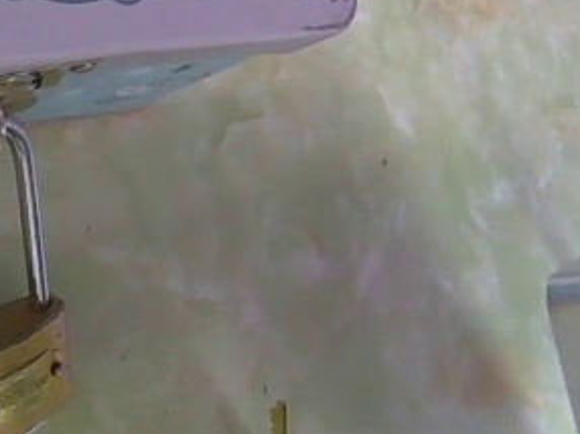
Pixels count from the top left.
[request] Which is farther from the spot the photo was taken from, the spot at [335, 209] or the spot at [560, 35]? Reply in plain English.
[reply] In terms of distance to the camera, between the spot at [335, 209] and the spot at [560, 35] the larger belongs to the spot at [560, 35].
[request] The spot at [540, 191] vs the spot at [317, 130]: is the first one farther from the camera? Reply YES or NO.
[reply] YES
[request] Depth of the spot at [69, 406] from the viewer? Reply in plain English.
[reply] The range from the camera to the spot at [69, 406] is 194 millimeters.
[request] What's the 3D distance the spot at [110, 183] to the spot at [317, 130]? Reply in plain English.
[reply] The distance of the spot at [110, 183] from the spot at [317, 130] is about 98 millimeters.
[request] What's the distance from my viewpoint to the spot at [151, 86]? Reply in plain English.
[reply] In camera coordinates, the spot at [151, 86] has a depth of 191 millimeters.
[request] Please compute the straight-line distance between the spot at [69, 406] and the spot at [335, 209]. Reply in plain English.
[reply] Straight-line distance, the spot at [69, 406] to the spot at [335, 209]: 128 millimeters.
[request] How far does the camera sit from the spot at [110, 183]? Reply in plain English.
[reply] From where the picture was taken, the spot at [110, 183] is about 215 millimeters away.
